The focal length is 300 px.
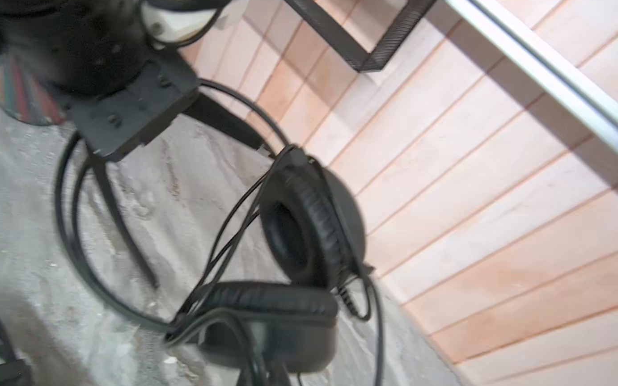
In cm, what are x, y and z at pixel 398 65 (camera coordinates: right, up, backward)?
(13.6, 19.0, -51.8)

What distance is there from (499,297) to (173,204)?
21.69 inches

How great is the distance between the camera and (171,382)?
0.288 metres

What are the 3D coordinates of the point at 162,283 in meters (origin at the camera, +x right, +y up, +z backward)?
(-0.181, -0.105, -0.340)

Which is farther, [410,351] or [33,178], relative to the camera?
[410,351]

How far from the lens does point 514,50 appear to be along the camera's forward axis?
41.9cm

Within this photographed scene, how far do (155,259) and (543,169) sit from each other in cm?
54.4

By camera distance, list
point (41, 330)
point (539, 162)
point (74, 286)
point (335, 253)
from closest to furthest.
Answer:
point (335, 253), point (41, 330), point (74, 286), point (539, 162)

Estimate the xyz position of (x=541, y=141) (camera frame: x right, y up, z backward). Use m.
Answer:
(0.311, 0.064, -0.475)

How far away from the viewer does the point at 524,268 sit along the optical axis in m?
0.528

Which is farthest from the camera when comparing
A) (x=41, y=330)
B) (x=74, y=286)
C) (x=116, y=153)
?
(x=74, y=286)

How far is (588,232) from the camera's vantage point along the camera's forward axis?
0.484m

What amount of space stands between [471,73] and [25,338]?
617 mm

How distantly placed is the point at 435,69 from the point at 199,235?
425 mm

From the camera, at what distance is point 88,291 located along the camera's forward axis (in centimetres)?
28.6

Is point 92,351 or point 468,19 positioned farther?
point 468,19

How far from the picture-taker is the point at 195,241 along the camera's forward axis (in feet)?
1.323

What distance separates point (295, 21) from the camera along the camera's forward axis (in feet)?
1.848

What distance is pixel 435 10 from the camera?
1.571ft

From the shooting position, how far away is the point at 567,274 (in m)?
0.508

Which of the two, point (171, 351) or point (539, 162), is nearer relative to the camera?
point (171, 351)

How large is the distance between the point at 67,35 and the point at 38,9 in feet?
0.047

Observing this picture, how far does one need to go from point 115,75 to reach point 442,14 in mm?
479
